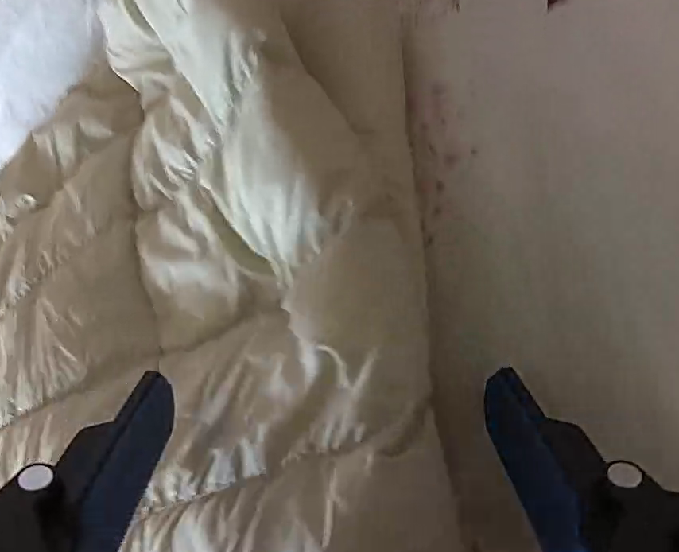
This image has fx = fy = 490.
Between the point at (669, 294) and the point at (35, 99), the one that lies farther from the camera is the point at (35, 99).
Of the two, the point at (622, 293) and the point at (10, 40), the one nearest the camera is the point at (622, 293).
The camera sees the point at (546, 175) at a depth of thirteen centimetres.
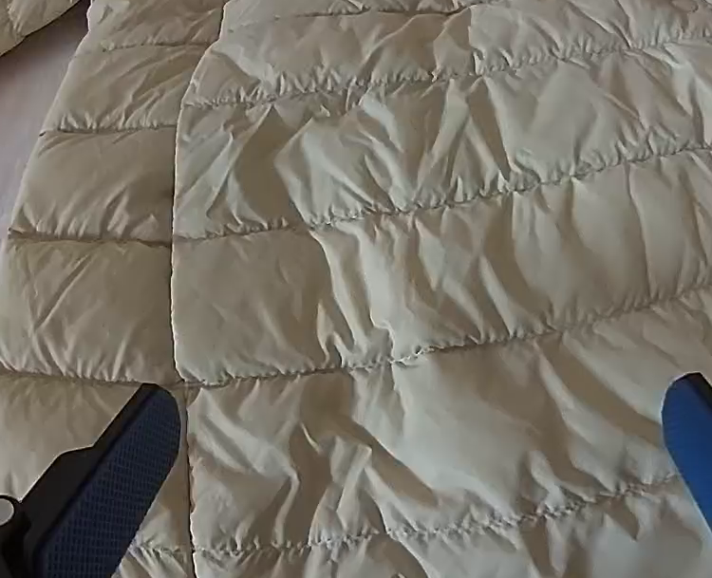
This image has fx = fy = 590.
Between the point at (708, 505) and the point at (485, 410), the one that lies farther from the camera is the point at (485, 410).
The camera sees the point at (371, 394) at a depth of fourteen centimetres.
